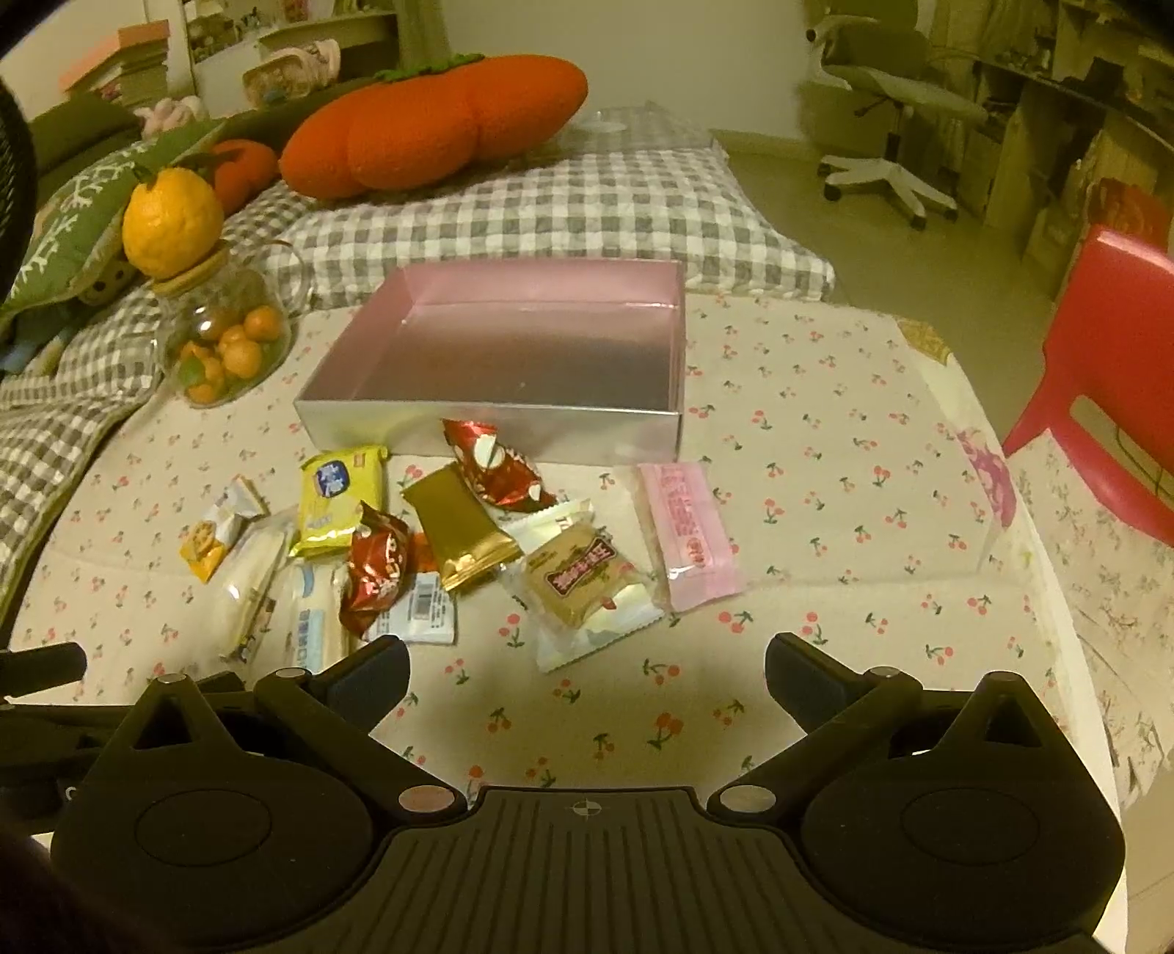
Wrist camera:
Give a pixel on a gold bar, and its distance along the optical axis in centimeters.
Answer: (461, 531), 27.7 cm
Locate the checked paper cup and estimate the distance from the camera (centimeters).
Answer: Not in frame.
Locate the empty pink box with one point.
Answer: (513, 293)
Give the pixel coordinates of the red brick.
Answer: Can't see any red brick.
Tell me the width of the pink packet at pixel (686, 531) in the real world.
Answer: About 3.4 cm.
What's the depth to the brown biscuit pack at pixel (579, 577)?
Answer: About 24.4 cm.
